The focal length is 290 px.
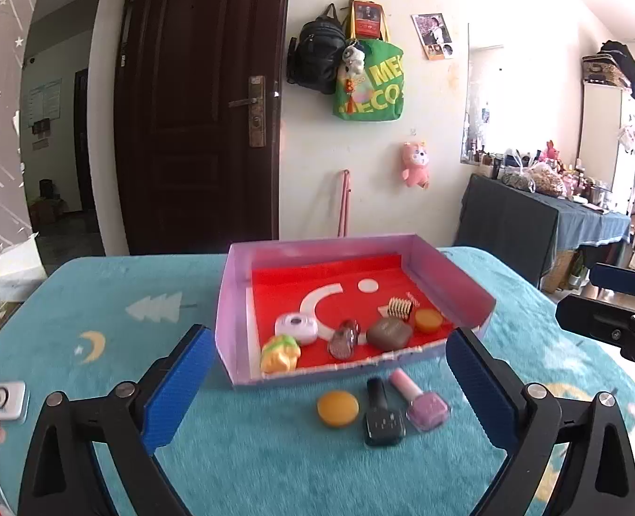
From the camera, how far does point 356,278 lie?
1.524 feet

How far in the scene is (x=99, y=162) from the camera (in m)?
1.094

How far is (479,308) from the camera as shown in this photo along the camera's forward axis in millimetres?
325

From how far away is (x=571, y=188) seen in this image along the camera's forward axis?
3.928 feet

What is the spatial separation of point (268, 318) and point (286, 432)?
0.170m

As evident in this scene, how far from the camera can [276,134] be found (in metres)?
0.954

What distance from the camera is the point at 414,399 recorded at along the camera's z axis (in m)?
0.238

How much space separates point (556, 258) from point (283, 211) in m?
1.346

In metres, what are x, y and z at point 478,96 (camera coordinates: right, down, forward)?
(0.912, -0.914, 1.268)

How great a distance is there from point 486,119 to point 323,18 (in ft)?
3.523

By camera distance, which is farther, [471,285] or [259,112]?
[259,112]

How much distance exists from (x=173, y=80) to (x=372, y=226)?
3.891 feet

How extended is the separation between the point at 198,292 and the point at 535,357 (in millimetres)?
492

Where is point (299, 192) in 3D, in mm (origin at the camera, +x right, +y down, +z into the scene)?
(-89, -314, 1372)

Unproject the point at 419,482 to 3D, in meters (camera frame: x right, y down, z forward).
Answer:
(0.080, 0.185, 0.173)

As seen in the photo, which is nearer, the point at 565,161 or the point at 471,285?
the point at 471,285

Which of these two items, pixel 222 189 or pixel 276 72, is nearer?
pixel 276 72

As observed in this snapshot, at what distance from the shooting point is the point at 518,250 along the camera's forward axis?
1.127 m

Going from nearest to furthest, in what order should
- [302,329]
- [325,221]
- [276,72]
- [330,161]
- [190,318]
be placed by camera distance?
[302,329]
[190,318]
[276,72]
[330,161]
[325,221]

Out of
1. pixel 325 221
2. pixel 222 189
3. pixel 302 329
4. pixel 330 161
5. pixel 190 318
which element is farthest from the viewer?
pixel 325 221

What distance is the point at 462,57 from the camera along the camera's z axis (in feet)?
3.780

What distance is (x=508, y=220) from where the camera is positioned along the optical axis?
118.4 cm

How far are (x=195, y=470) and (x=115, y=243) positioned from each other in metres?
1.516
